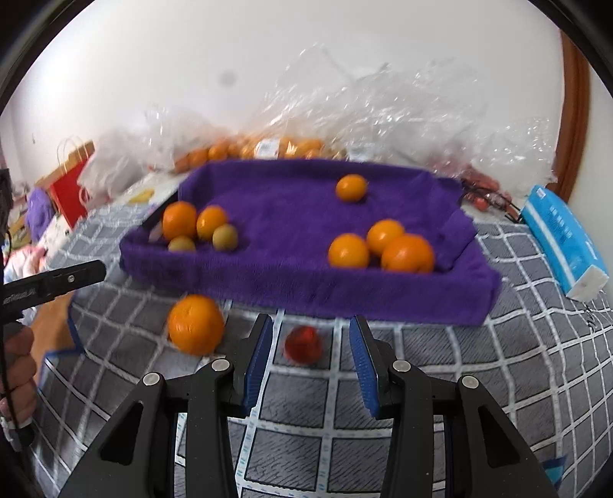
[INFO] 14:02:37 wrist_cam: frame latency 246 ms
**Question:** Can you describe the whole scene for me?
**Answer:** A table is covered with a dark grey cloth that has a pale lattice pattern, and a purple tray on it holds several orange fruits and a couple of brownish round items. In front of the tray are an orange fruit and a small reddish round object, with dark gripper fingers with blue tips reaching in. Clear plastic bags, some with orange fruit in them, sit behind the tray against a white background.

**Question:** In the actual world, the spot at (245,131) is how far from the spot at (443,227) in cm? A rough figure will do.
**Answer:** Around 40 centimeters.

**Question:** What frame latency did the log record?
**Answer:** The log recorded a frame latency of 246 ms.

**Question:** In three-dimensional space, how far apart are the point near (302,344) and the purple towel-lined tray near (292,276) in cm? A rough figure will do.
**Answer:** Around 4 centimeters.

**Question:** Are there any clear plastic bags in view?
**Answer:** Yes, behind the tray.

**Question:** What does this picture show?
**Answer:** A gripper with blue-tipped fingers reaches toward a small reddish round object on a patterned tablecloth, in front of a purple tray holding orange fruit.

**Question:** what depth is the purple towel-lined tray near (292,276) at
[cm] A rough figure will do.
**Answer:** Around 15 centimeters.

